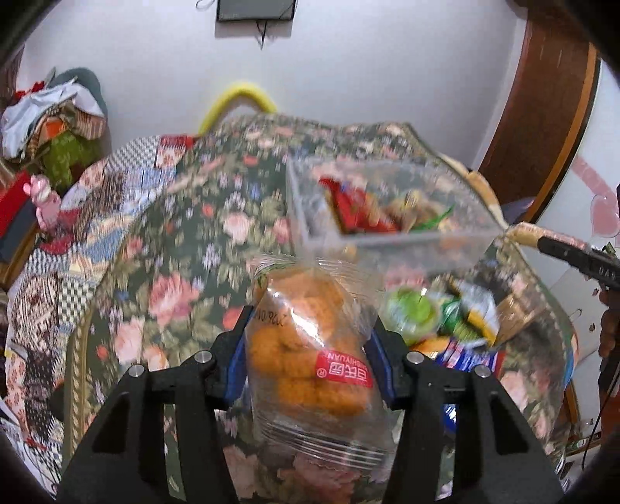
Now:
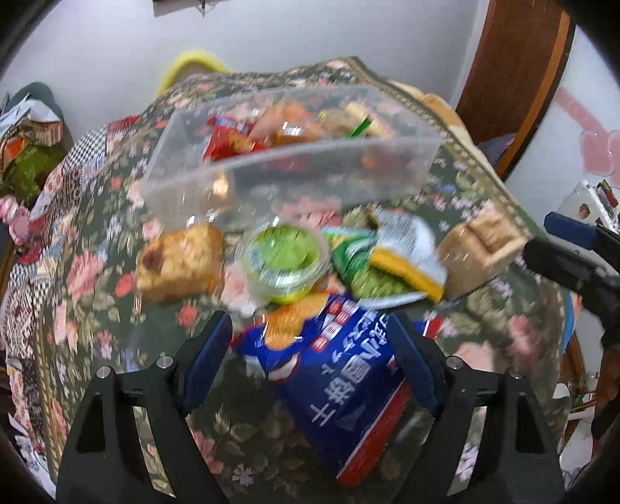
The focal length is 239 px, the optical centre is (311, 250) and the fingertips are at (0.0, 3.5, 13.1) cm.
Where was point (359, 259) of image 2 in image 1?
[454, 316]
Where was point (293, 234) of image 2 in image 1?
[418, 297]
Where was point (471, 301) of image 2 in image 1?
[509, 345]
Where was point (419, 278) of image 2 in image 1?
[487, 330]
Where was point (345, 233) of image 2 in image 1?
[441, 297]
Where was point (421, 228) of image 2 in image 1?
[490, 297]
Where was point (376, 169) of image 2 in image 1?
[451, 249]
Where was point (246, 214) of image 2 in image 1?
[360, 271]
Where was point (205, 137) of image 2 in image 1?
[315, 193]
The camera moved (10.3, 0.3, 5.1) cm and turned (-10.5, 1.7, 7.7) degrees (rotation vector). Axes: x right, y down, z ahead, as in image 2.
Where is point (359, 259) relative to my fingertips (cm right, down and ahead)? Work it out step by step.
Match in image 1: (454, 316)
Lens distortion: too large to triangulate
Depth by eye ~ 14.9 cm
Right of the camera = (x - centre x) * depth / focal length = (359 - 311) * 14.9 / 239 = 3.0 cm
Down from the camera = (y - centre y) * depth / focal length = (259 - 250) * 14.9 / 239 = 0.6 cm
Offset = (right, down, depth) - fingertips = (3.0, 0.6, 14.9) - (0.0, 3.5, 13.1) = (3.0, -2.9, 1.8) cm
Between the fingers? no
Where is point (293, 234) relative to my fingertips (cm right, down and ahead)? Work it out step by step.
Match in image 1: (418, 297)
Lens distortion: too large to triangulate
Depth by eye ~ 15.1 cm
Right of the camera = (x - centre x) * depth / focal length = (293 - 311) * 15.1 / 239 = -1.1 cm
Down from the camera = (y - centre y) * depth / focal length = (234 - 250) * 15.1 / 239 = -1.0 cm
Offset = (right, down, depth) - fingertips = (-1.1, -1.0, 15.1) - (0.0, 3.5, 13.1) = (-1.1, -4.5, 2.0) cm
Between the fingers? no
